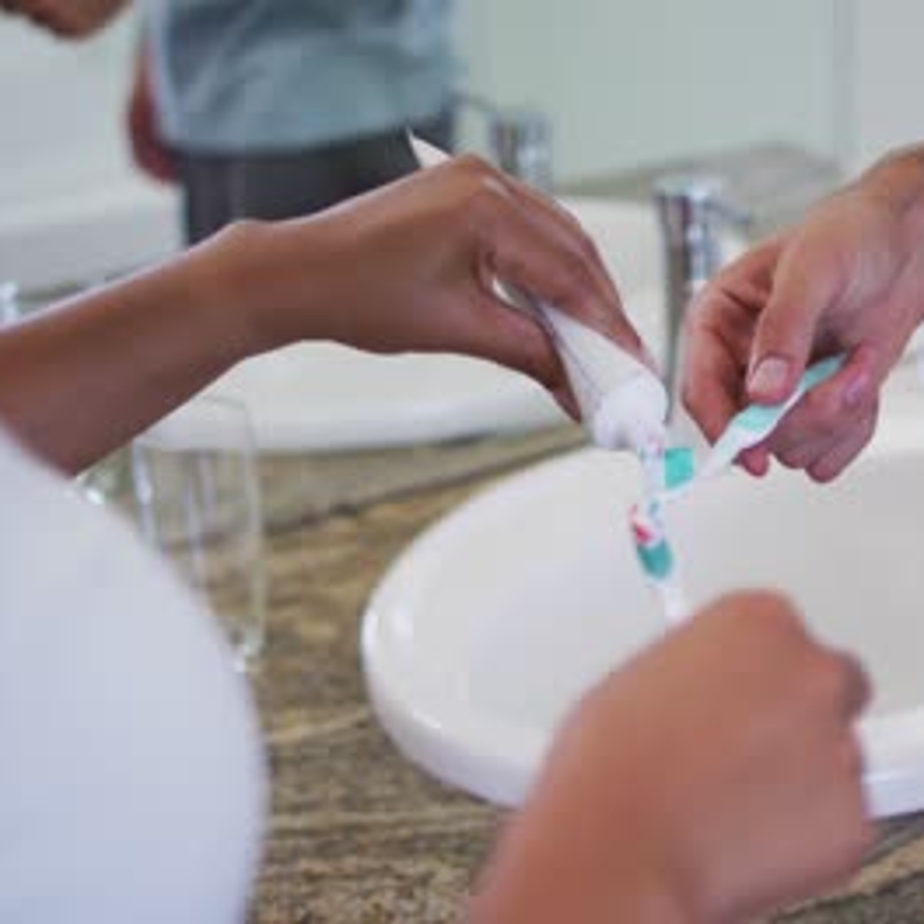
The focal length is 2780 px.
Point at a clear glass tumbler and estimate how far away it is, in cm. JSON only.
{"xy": [208, 512], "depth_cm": 138.8}
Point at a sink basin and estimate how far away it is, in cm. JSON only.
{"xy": [883, 565], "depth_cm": 142.5}
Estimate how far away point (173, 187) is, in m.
1.574
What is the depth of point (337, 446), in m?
1.509
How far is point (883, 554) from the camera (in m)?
1.425
